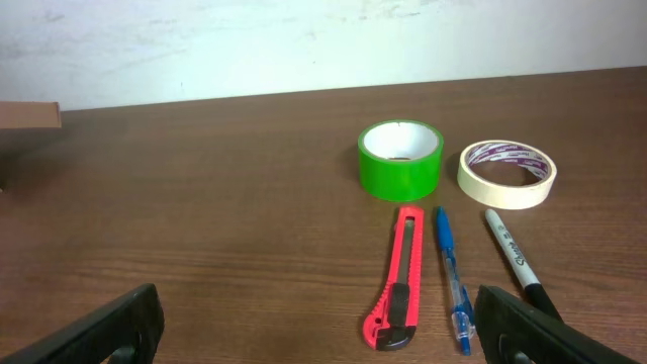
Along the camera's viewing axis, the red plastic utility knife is twenty-four centimetres out.
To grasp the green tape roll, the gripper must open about eight centimetres.
